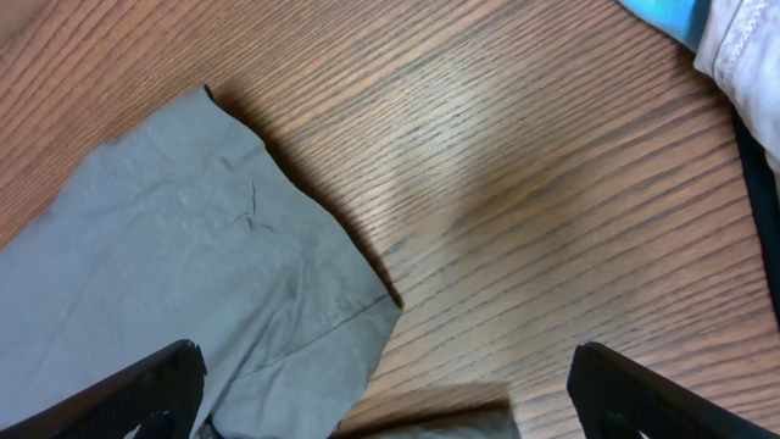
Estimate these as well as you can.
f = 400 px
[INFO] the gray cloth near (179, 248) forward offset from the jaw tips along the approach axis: 16.9 cm.
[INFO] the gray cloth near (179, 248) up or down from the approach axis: Down.
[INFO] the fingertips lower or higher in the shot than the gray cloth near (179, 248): Lower.
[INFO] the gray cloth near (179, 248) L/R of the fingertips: Left.
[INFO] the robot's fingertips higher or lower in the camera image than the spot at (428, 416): Higher.
